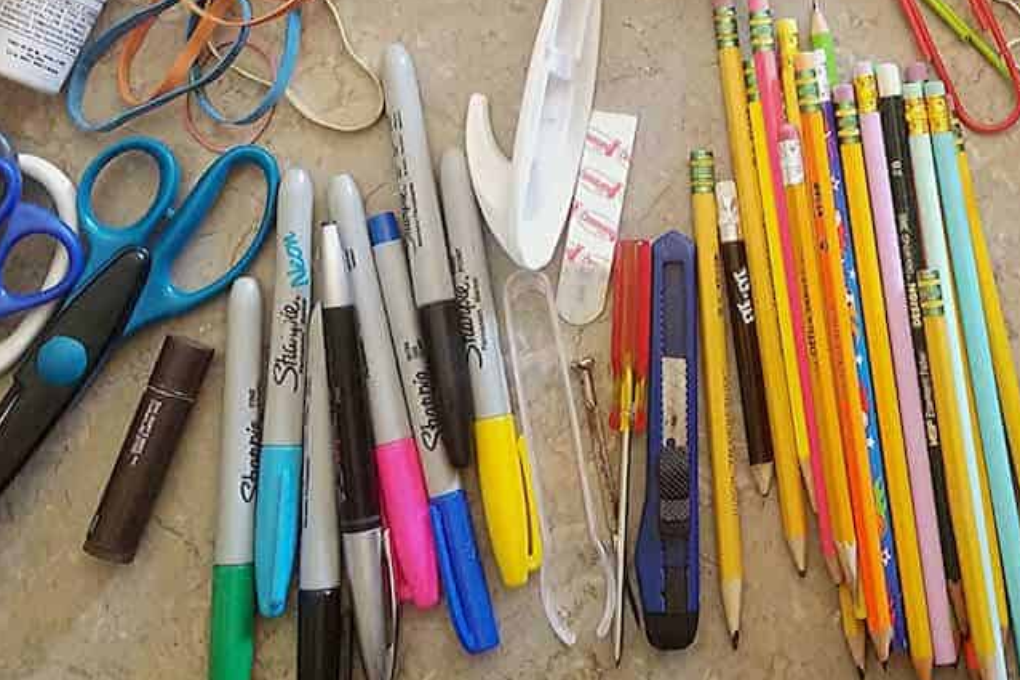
Question: Say the depth of the yellow pencil at (886, 392).
a. 122 centimetres b. 62 centimetres
Answer: b

Question: How long is the blue capped marker at (283, 399) in actual size?
a. 9 centimetres b. 14 centimetres
Answer: b

Question: I'd like to know the width of the blue capped marker at (283, 399). Round it.
Answer: 1 centimetre

Question: What depth would a depth sensor at the camera report for the blue capped marker at (283, 399)?
a. 36 centimetres b. 61 centimetres
Answer: b

Question: Estimate the camera's range to the green capped marker at (235, 512).
a. 61 centimetres b. 30 centimetres c. 15 centimetres
Answer: a

Question: What's the range from the camera to the ballpoint pen at (357, 472)?
a. 33 centimetres b. 210 centimetres c. 61 centimetres d. 113 centimetres
Answer: c

